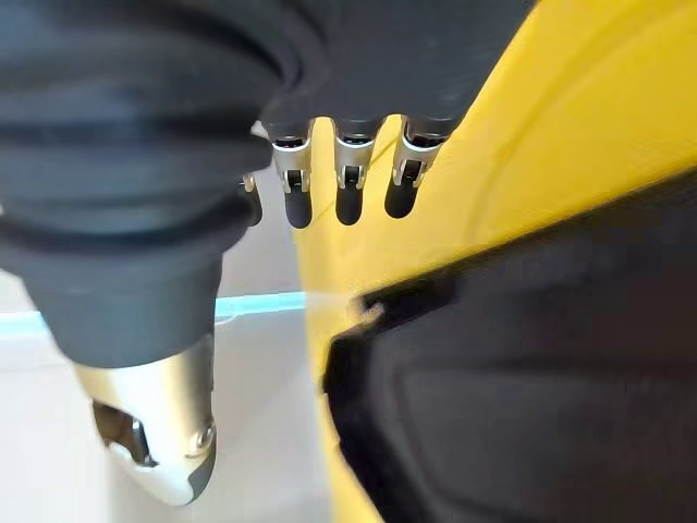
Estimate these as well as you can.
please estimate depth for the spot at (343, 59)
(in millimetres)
~66 millimetres
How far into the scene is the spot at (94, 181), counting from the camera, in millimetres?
~54 millimetres
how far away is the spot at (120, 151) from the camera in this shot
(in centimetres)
~5.2 centimetres
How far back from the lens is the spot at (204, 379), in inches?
~5.5 inches
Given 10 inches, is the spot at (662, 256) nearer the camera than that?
yep
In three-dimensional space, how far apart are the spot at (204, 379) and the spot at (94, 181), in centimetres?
~10.5 centimetres
